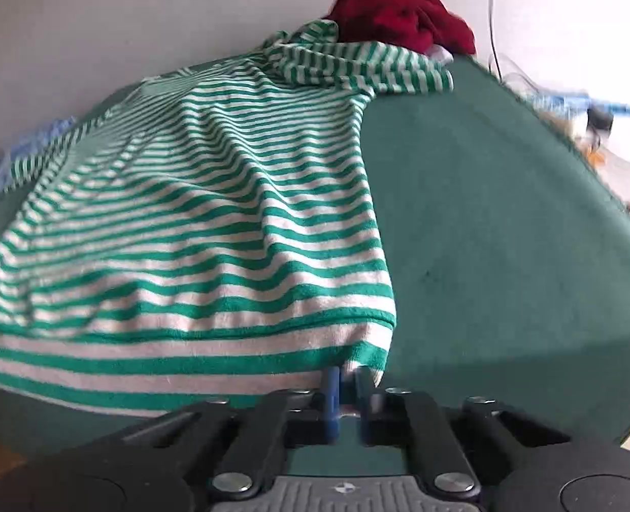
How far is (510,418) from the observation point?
0.241ft

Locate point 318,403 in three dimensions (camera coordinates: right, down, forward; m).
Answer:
(0.001, 0.040, 0.099)

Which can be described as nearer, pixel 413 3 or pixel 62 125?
pixel 413 3

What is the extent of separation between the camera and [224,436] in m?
0.078

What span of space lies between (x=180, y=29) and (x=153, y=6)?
91 mm

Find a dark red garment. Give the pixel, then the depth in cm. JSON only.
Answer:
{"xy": [395, 16], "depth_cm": 45.8}

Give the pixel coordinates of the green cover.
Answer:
(497, 229)

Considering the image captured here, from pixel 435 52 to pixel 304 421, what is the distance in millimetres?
552

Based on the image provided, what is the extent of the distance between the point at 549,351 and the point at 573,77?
2.785 ft

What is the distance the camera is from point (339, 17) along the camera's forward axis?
1.524 feet

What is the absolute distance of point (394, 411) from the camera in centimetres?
9.3

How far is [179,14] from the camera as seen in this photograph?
2.143 ft

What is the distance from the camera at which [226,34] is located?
0.694 meters

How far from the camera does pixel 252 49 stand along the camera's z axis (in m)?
0.717

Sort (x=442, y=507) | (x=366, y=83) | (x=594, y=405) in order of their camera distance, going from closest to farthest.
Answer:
(x=442, y=507), (x=594, y=405), (x=366, y=83)

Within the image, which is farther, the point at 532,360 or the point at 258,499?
the point at 532,360

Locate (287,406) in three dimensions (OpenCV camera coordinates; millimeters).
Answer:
(-7, 37, 90)

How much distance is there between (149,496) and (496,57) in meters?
0.899

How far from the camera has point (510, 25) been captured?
24.66 inches
